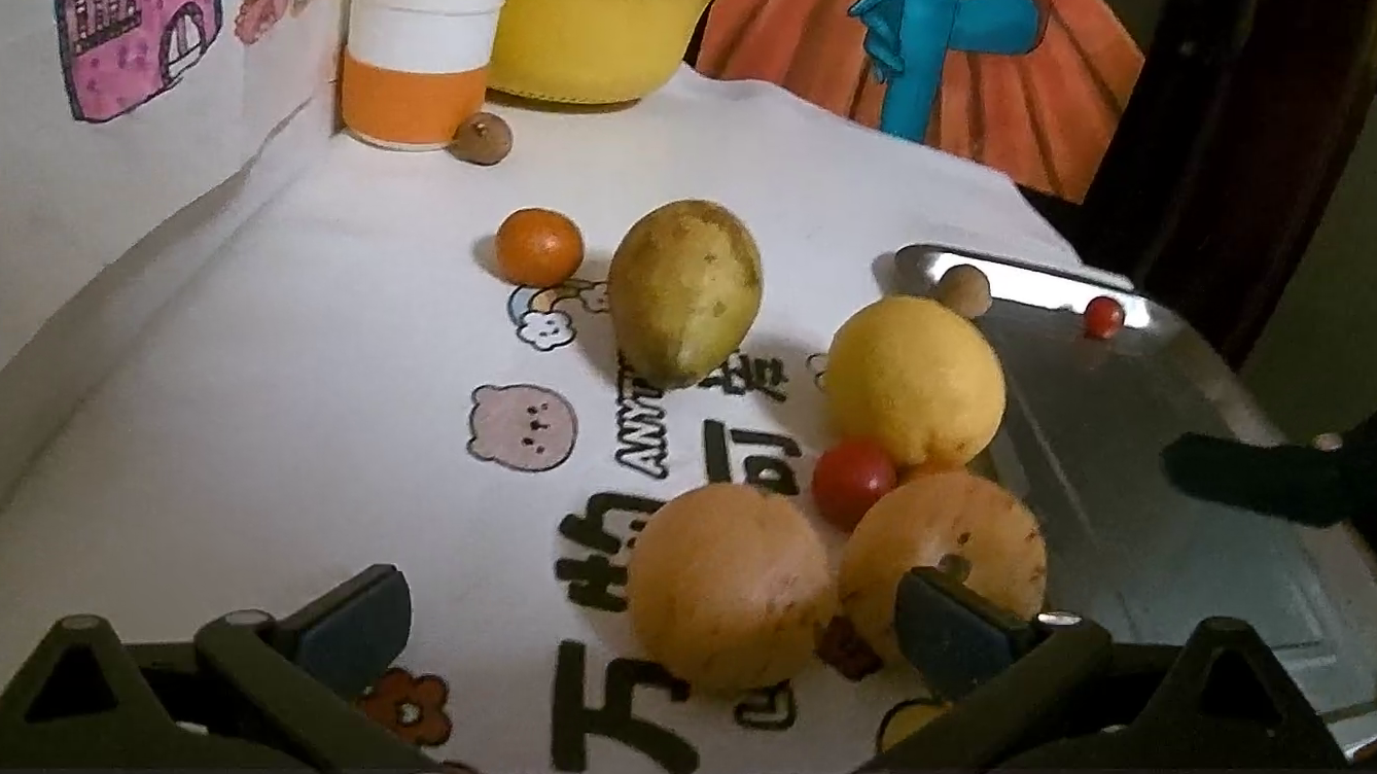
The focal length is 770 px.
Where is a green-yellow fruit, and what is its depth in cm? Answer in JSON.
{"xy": [687, 292], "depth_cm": 23.1}
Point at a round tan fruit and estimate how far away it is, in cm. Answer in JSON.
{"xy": [729, 586], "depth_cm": 14.8}
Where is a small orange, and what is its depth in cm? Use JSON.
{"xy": [540, 243], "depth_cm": 27.4}
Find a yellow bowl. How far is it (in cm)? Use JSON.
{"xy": [590, 30], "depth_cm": 40.3}
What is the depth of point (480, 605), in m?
0.17
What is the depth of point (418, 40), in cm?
32.8
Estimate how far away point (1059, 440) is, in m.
0.28
